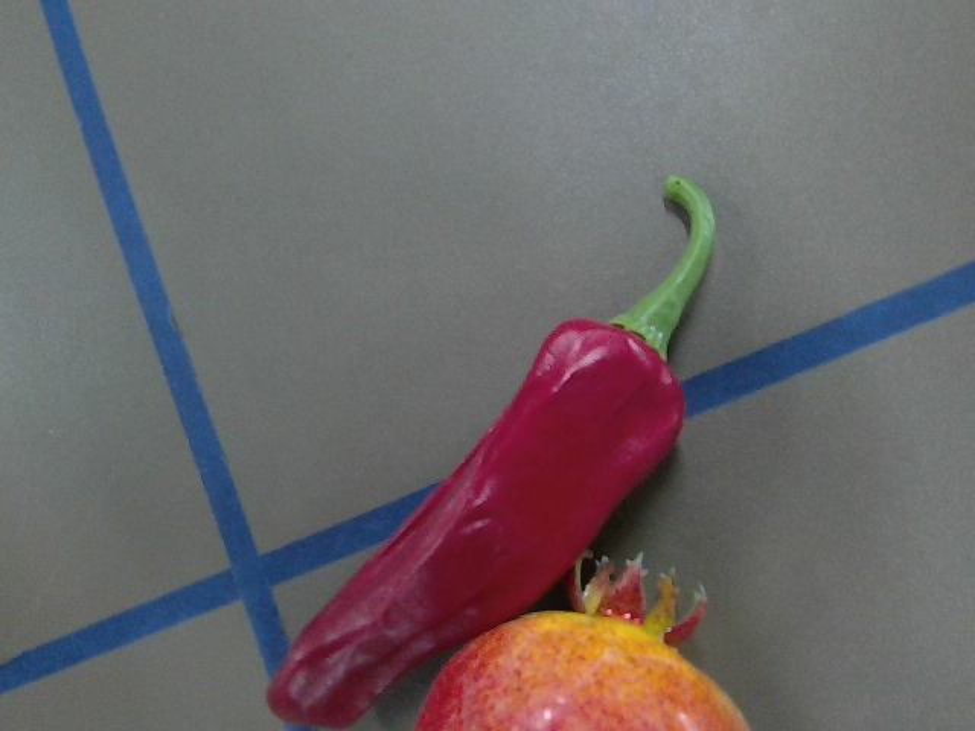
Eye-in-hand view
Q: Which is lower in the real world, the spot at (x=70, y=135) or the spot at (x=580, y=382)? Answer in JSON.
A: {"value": "spot at (x=70, y=135)"}
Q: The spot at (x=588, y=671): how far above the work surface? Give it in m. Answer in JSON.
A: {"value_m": 0.056}
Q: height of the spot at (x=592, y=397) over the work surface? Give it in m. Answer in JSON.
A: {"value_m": 0.030}
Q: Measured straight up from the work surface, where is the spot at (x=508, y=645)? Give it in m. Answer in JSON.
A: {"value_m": 0.049}
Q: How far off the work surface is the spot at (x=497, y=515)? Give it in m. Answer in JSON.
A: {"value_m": 0.035}
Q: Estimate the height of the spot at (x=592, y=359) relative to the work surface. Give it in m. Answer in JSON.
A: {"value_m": 0.030}
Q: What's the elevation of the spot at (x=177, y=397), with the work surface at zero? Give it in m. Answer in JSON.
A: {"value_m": 0.000}
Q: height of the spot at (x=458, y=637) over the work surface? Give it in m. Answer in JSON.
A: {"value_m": 0.030}
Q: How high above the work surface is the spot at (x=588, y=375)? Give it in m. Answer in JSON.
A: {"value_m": 0.030}
